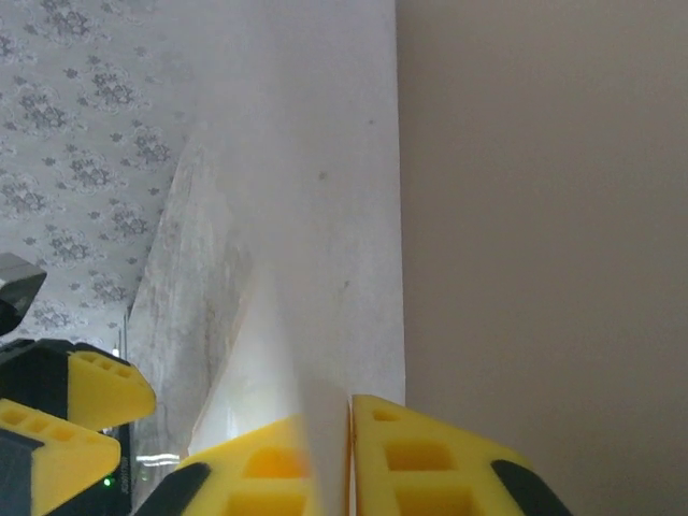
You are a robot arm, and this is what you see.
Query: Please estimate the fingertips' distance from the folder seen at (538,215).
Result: 68 millimetres
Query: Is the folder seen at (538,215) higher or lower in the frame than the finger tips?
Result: higher
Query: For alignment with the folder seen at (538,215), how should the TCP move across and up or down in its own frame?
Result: right 48 millimetres; up 36 millimetres
